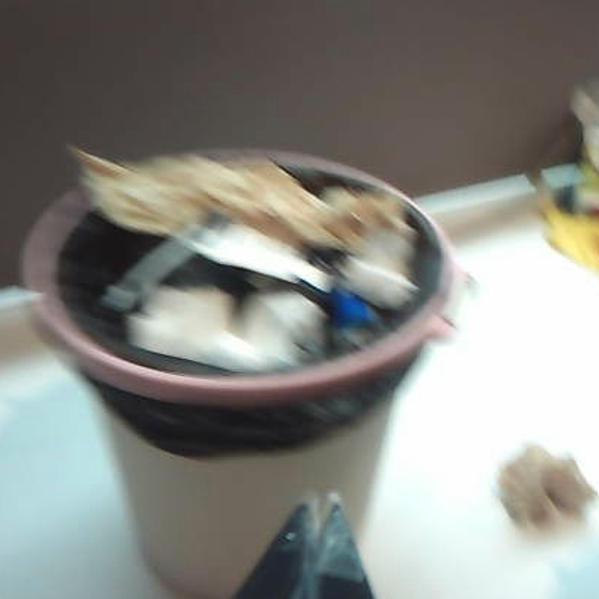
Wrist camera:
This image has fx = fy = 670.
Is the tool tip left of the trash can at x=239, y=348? No
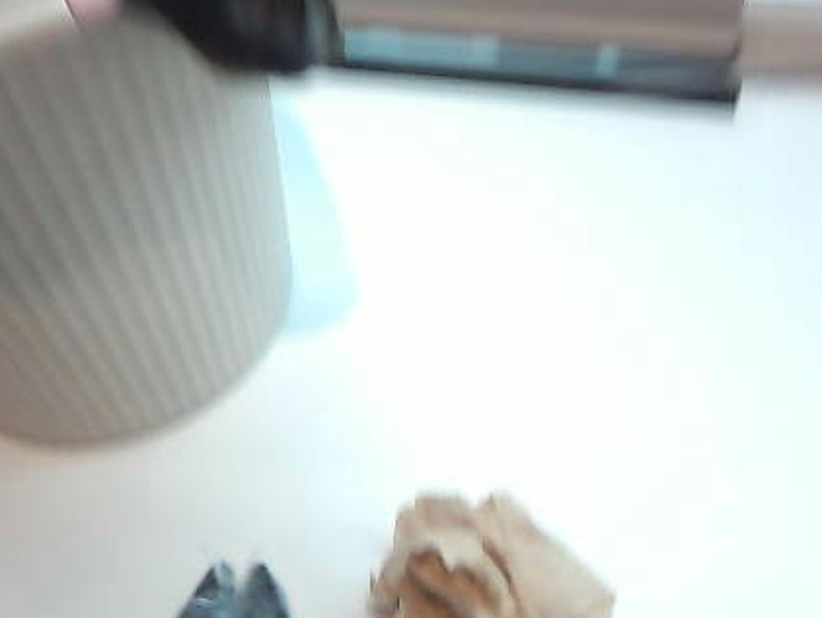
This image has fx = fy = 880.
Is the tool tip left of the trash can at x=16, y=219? No
